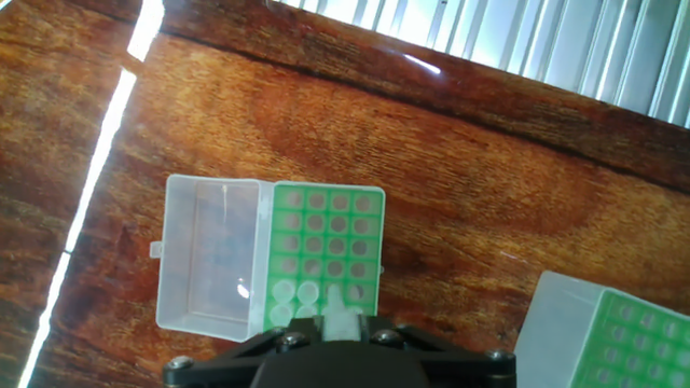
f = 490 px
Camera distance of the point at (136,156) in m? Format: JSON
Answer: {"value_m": 0.501}
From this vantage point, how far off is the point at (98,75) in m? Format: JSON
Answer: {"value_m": 0.503}
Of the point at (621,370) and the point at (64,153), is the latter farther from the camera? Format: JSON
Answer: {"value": true}
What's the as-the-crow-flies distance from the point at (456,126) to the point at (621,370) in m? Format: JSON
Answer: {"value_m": 0.261}
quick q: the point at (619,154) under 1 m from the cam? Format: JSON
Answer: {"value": true}
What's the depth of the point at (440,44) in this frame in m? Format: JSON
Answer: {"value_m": 0.509}
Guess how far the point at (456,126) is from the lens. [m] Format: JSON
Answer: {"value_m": 0.506}
